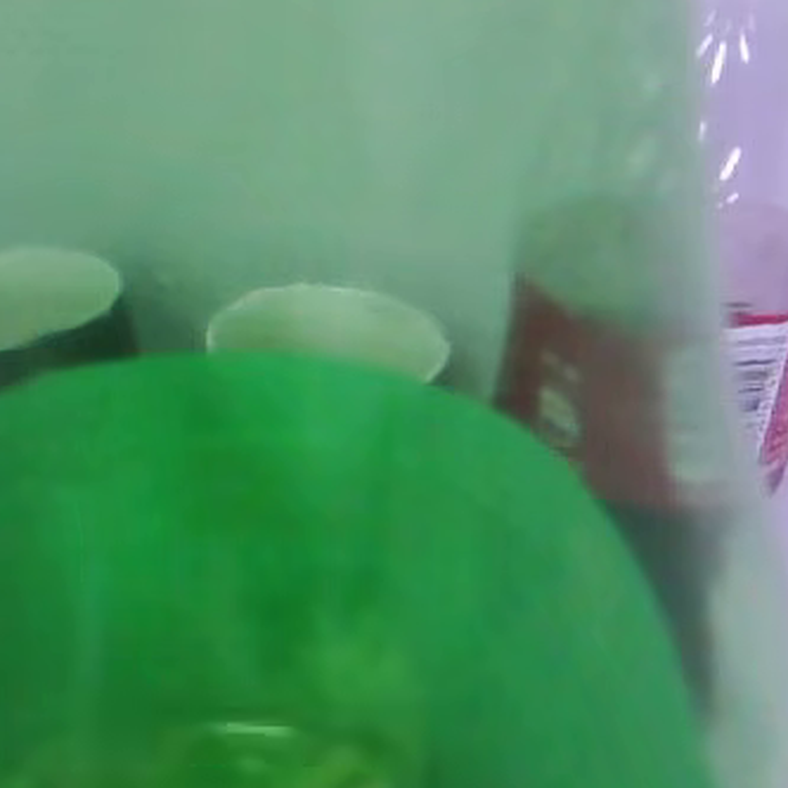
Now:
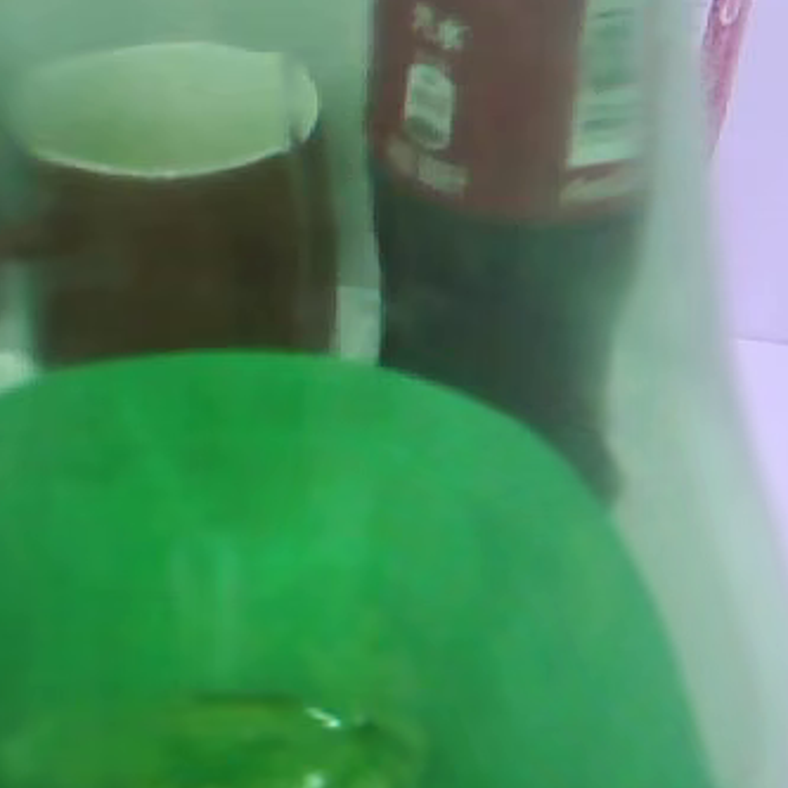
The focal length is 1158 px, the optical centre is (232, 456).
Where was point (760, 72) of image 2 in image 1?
out of view
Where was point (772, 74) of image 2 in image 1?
out of view
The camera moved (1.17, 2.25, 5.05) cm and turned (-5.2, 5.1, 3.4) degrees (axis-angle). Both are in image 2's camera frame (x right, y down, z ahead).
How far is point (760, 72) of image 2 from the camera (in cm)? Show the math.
Same point in image 1: out of view, so can't triangulate
Estimated depth ≈ 34.2 cm
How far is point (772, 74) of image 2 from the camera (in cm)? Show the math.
Same point in image 1: out of view, so can't triangulate
Estimated depth ≈ 34.2 cm
